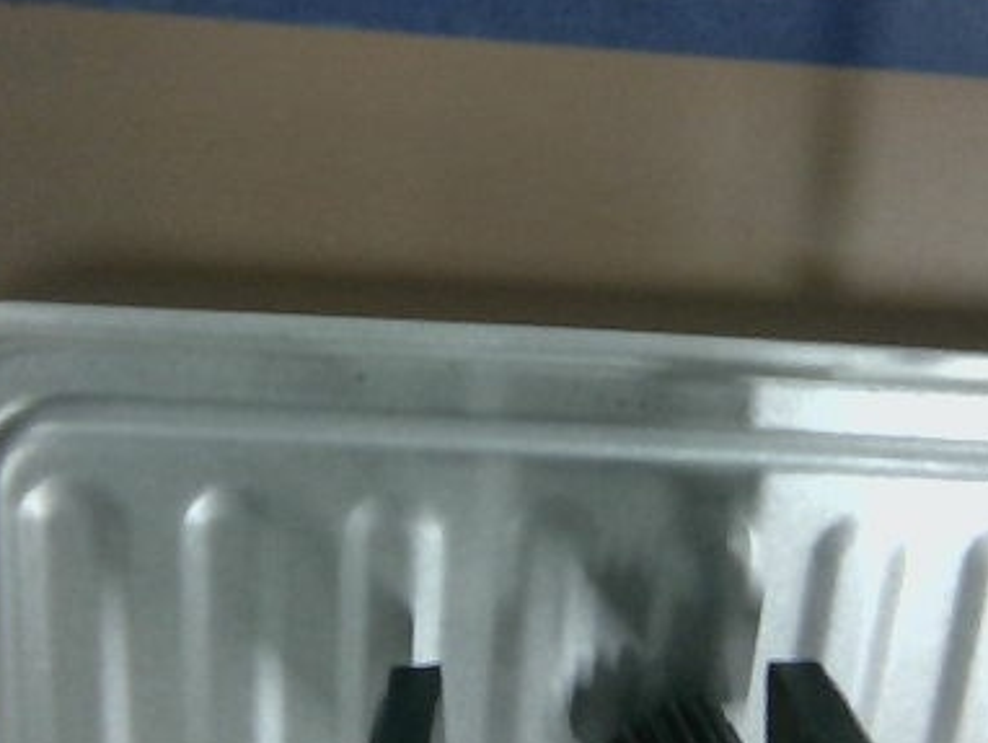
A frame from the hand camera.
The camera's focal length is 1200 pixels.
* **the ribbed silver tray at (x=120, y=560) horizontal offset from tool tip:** Left by 6 cm.
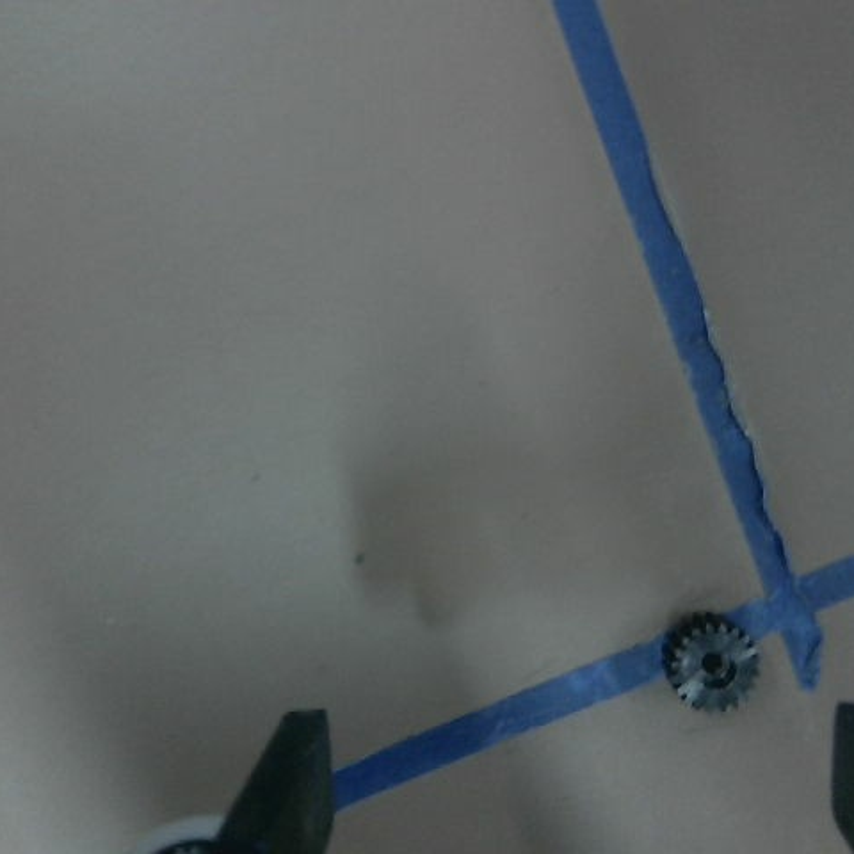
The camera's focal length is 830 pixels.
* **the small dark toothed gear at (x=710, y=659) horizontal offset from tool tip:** Right by 4 cm.
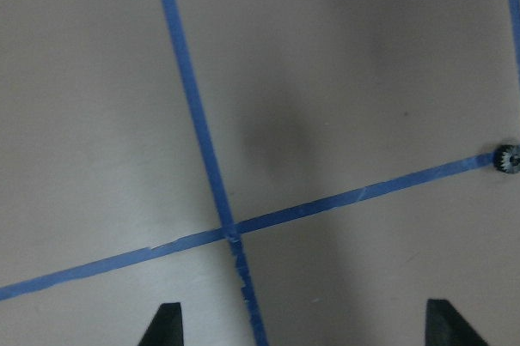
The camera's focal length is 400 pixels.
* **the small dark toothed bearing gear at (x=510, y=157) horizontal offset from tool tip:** Right by 17 cm.
